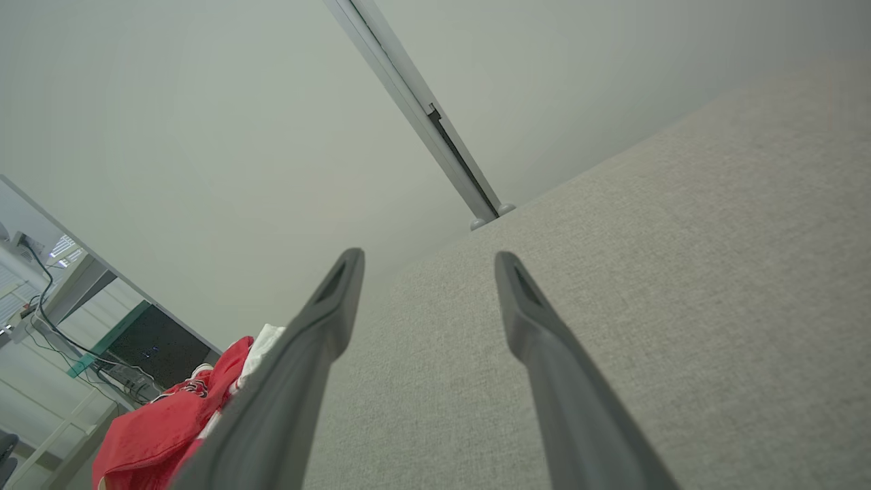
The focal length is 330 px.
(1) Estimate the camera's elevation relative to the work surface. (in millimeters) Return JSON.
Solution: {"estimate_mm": 188}
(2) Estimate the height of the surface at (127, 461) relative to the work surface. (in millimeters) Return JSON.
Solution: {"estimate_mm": 55}
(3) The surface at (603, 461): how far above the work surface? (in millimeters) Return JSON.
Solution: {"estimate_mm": 127}
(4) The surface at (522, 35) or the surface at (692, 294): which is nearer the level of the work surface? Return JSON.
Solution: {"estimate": "surface at (692, 294)"}
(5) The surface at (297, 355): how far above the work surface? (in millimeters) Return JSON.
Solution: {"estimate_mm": 158}
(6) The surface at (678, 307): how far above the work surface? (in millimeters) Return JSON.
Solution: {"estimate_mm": 0}
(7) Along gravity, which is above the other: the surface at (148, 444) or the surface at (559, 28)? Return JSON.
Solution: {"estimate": "surface at (559, 28)"}
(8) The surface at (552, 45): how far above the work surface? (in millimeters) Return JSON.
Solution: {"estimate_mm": 100}
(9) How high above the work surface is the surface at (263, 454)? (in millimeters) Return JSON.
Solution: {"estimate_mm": 157}
